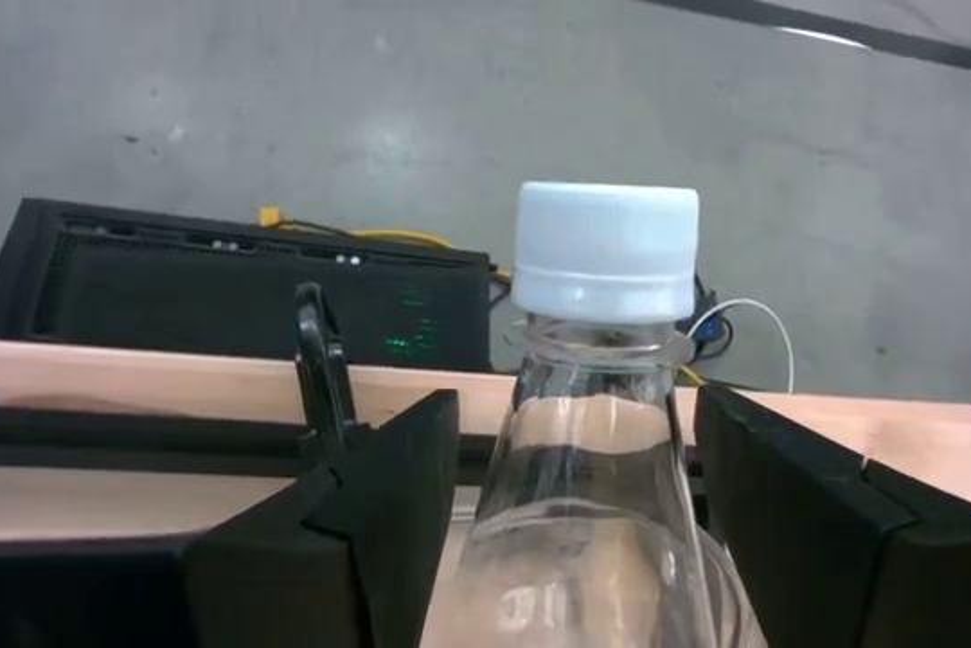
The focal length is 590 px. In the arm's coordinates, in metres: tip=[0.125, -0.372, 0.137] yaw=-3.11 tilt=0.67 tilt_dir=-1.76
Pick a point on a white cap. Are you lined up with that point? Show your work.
White cap: pixel (619, 267)
Where the gripper would land if lowered vertically: (591, 418)
Gap right in the picture ≈ 0.002 m
Gap up in the picture ≈ 0.024 m
Picture right, in the arm's axes = (cos(yaw), sin(yaw)) = (cos(-3.11), sin(-3.11)) = (-1.000, -0.032)
Picture up, in the arm's axes = (-sin(yaw), cos(yaw)) = (0.032, -1.000)
Move = gap right * picture right + gap up * picture up = 0.002 * (-1.000, -0.032) + 0.024 * (0.032, -1.000) = (-0.001, -0.024) m
New position = tip + move = (0.125, -0.372) + (-0.001, -0.024) = (0.124, -0.396) m
Length of the move = sqrt((-0.001)^2 + (-0.024)^2) = 0.024 m
Lined up (within 0.02 m)? 0.024 >= 0.02, so no
